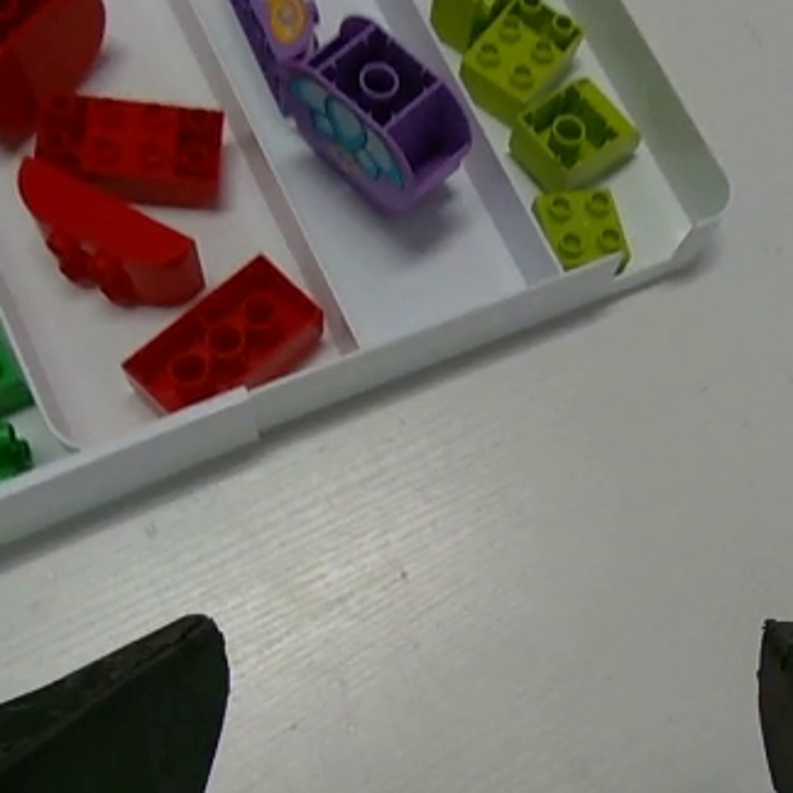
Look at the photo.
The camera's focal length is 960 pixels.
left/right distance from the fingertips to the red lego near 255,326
left 8.9 centimetres
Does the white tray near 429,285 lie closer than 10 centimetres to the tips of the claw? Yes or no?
no
